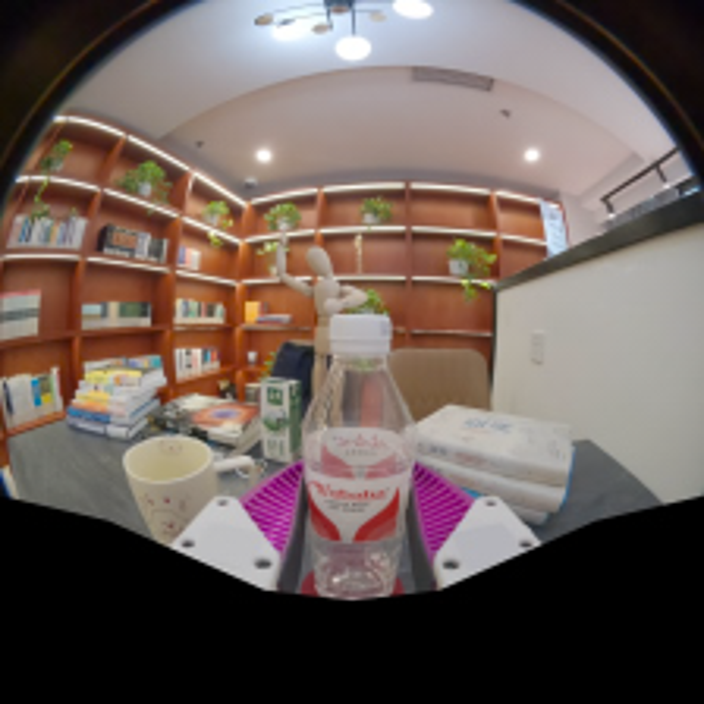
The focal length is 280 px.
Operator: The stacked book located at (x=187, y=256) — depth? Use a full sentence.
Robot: The stacked book located at (x=187, y=256) appears at a camera distance of 183 cm.
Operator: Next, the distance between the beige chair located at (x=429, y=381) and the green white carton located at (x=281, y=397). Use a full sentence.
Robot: distance from the beige chair located at (x=429, y=381) to the green white carton located at (x=281, y=397) is roughly 69 cm
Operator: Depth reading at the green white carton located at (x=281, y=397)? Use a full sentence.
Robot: The green white carton located at (x=281, y=397) lies at roughly 40 cm from the camera.
